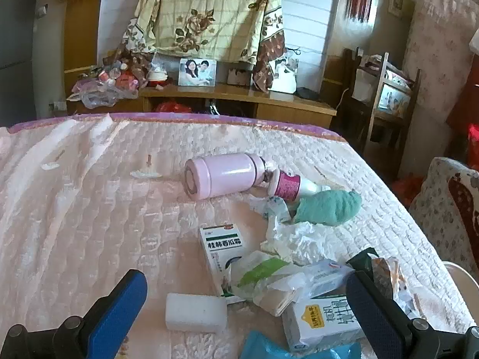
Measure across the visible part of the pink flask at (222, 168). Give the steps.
Actual size ≈ 6.6 cm
Edge pixels: (220, 154), (228, 193)
Apparent size = √((228 − 220)² + (193 − 154)²) = 40 px
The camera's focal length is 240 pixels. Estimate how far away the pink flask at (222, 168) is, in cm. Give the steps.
Distance = focal length × actual size ÷ apparent size = 240 × 6.6 ÷ 40 = 39.6 cm
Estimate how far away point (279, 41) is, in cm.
128.9
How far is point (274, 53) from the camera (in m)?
1.30
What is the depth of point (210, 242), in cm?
28.9
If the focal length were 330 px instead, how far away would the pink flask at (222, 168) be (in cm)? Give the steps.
Distance = focal length × actual size ÷ apparent size = 330 × 6.6 ÷ 40 = 54.5 cm
